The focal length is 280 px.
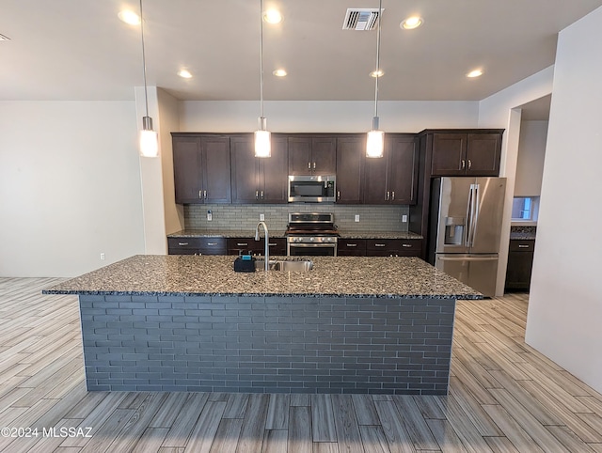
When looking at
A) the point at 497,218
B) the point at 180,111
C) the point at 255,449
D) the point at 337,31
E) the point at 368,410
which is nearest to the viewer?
the point at 255,449

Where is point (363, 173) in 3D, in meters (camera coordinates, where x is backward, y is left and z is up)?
(-4.35, -0.98, 0.83)

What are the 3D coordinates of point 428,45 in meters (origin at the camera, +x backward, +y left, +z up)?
(-2.70, -1.24, 1.76)

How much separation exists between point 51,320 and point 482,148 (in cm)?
602

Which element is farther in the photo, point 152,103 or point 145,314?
point 152,103

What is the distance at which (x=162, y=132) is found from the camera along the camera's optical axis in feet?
13.1

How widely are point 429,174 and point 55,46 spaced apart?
4619 millimetres

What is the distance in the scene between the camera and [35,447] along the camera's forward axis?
5.41 ft

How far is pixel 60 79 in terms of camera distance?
3588 millimetres

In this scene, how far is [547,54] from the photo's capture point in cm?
287

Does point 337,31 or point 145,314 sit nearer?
point 145,314

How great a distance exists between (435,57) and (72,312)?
5.21 m

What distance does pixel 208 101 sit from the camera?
178 inches

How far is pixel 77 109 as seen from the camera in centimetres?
452

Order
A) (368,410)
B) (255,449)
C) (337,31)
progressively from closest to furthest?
(255,449), (368,410), (337,31)

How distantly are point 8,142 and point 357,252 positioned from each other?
5.94 m

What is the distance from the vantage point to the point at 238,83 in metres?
3.70

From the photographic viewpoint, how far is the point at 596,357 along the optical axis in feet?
7.10

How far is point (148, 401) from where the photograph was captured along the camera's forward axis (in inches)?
79.2

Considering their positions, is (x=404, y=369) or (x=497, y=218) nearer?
(x=404, y=369)

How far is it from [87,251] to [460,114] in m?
6.69

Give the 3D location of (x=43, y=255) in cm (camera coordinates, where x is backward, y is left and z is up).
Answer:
(-480, 444, -49)

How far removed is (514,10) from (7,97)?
6597mm
